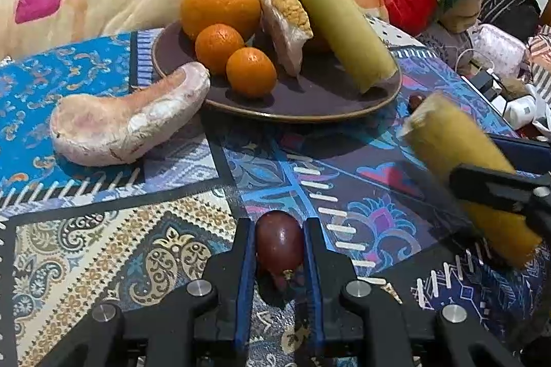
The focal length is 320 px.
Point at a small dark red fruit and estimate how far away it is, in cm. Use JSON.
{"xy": [280, 247], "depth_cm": 11.1}
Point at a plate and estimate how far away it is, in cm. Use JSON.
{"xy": [323, 92], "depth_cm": 22.2}
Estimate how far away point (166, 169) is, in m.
0.163
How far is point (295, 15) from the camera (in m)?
0.202
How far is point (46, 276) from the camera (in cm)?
10.6
